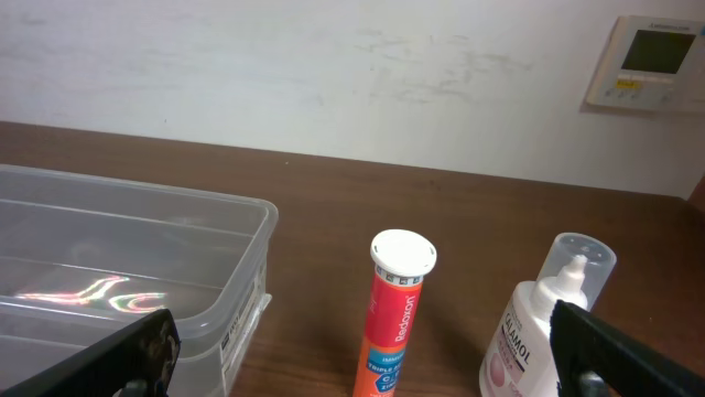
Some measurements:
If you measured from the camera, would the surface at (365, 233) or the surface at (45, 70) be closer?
The surface at (365, 233)
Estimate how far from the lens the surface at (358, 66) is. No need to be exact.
About 557 mm
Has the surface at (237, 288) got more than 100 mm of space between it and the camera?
Yes
